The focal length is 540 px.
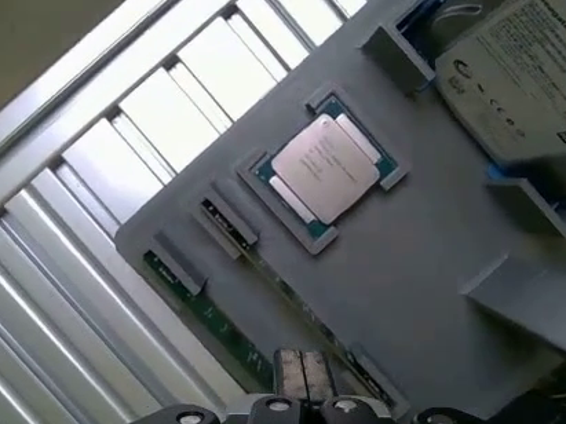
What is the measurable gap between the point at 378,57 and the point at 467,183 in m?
0.079

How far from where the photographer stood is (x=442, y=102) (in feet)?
0.914

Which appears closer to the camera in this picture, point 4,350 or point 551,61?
point 551,61

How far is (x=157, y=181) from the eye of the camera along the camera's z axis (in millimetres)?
279

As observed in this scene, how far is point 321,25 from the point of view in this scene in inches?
11.03

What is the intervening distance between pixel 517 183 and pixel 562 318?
0.070 m

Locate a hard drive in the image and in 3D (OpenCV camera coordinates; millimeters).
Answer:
[541,72], at (89, -48, 191)

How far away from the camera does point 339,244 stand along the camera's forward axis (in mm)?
280

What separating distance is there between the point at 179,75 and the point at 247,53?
0.037 meters

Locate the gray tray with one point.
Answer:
(412, 280)

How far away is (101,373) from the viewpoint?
11.15 inches

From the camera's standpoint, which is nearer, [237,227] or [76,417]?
[237,227]

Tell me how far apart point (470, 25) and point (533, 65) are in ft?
0.092

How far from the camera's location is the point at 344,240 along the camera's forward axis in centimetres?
28.0

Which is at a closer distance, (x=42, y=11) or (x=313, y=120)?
(x=313, y=120)

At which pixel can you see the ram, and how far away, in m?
[214, 313], 0.267 m

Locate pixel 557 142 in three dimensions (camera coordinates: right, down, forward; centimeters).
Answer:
(10.7, -2.7, 21.5)

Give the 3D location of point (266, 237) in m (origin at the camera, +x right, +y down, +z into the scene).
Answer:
(-0.009, 0.013, 0.277)

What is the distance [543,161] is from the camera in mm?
235

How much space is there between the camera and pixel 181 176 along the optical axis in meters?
0.275

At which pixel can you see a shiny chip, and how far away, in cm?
(328,168), 26.3 cm
